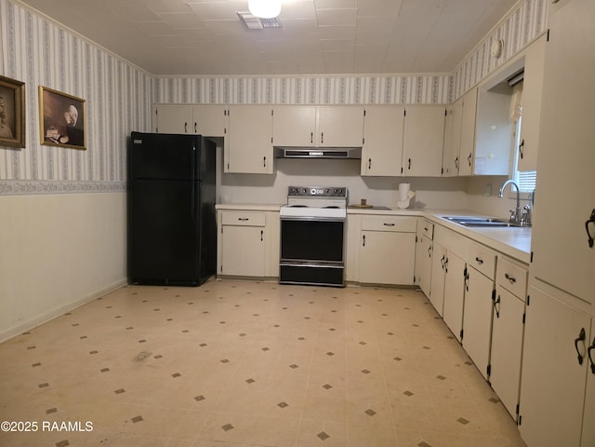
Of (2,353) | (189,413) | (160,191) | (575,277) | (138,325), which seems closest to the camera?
(575,277)

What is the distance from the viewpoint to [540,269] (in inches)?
65.3

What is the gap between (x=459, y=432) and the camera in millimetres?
1920

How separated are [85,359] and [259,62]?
3285 millimetres

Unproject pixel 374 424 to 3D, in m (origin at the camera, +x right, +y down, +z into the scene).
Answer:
(0.38, 0.99, 1.97)

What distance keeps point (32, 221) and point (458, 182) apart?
4.47m

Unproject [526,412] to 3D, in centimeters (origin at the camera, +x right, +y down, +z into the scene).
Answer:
(100, 82, 175)

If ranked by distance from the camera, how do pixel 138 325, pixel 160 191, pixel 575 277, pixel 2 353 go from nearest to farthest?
pixel 575 277 → pixel 2 353 → pixel 138 325 → pixel 160 191

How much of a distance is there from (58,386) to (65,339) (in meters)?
0.76

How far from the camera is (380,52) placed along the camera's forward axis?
12.7 feet

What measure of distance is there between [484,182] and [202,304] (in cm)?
319

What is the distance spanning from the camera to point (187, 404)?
2109mm

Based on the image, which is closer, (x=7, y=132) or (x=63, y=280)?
(x=7, y=132)

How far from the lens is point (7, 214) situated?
2873 mm

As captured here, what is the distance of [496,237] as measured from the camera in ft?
7.46

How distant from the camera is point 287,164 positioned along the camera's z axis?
516 centimetres

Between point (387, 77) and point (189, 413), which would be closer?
point (189, 413)

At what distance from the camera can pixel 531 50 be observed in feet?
8.38

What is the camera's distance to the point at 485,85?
3482mm

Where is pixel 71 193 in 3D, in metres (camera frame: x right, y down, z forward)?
(-2.00, -0.27, 3.53)

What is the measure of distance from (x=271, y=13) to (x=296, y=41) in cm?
101

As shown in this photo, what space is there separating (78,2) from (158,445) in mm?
3007

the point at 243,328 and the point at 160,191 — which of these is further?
the point at 160,191
